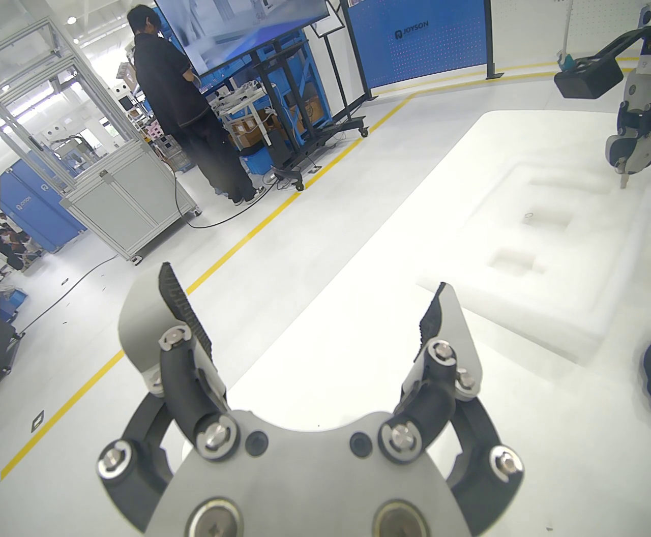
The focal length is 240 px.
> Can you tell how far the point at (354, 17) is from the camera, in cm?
275 centimeters.
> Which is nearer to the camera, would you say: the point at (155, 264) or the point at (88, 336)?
The point at (88, 336).
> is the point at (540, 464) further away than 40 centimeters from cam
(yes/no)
No.
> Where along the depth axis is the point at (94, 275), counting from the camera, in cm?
292 centimeters.
